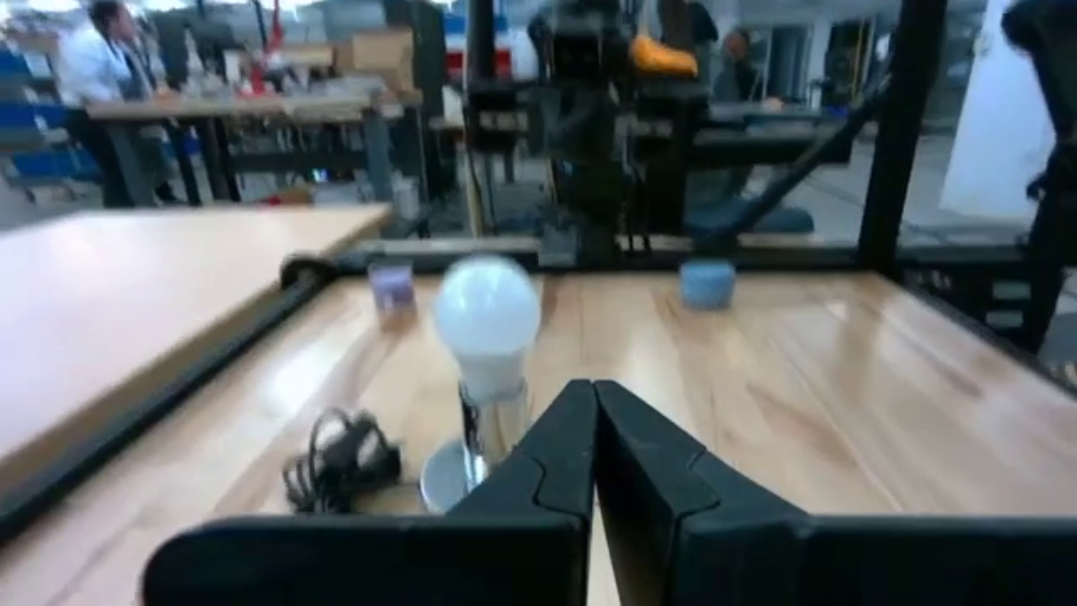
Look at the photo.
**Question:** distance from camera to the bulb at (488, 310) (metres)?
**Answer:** I'd say 0.281 metres.

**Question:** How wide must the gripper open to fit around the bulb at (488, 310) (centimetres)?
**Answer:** It measures about 5.5 centimetres.

